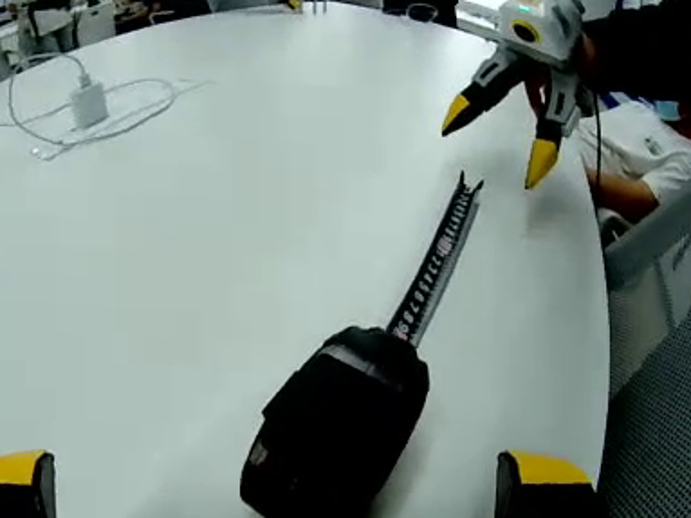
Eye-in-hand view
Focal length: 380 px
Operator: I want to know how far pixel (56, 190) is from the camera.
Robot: 29.1cm.
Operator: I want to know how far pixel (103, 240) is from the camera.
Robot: 25.2cm.
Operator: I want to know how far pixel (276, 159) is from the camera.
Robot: 36.7cm.
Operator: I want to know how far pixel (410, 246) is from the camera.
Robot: 30.0cm.
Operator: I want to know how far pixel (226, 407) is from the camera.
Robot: 18.2cm.
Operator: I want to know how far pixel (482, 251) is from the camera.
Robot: 31.2cm.
